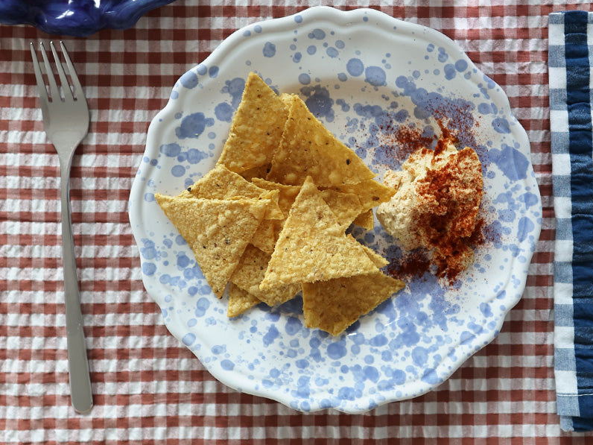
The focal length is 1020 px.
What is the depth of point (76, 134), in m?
0.566
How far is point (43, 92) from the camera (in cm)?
56.4
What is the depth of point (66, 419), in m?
0.566
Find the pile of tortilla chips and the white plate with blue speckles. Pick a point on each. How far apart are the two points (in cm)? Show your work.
Pile of tortilla chips: at (284, 215), depth ≈ 54.9 cm
White plate with blue speckles: at (367, 117), depth ≈ 56.9 cm
Difference in the image plane ≈ 6.9 cm
Depth difference = 56.9 - 54.9 = 2.0 cm
Straight-line distance = √(difference in the image plane² + depth difference²) = √(6.9² + 2.0²) = 7.2 cm
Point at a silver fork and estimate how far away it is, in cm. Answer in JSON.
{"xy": [66, 141], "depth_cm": 56.6}
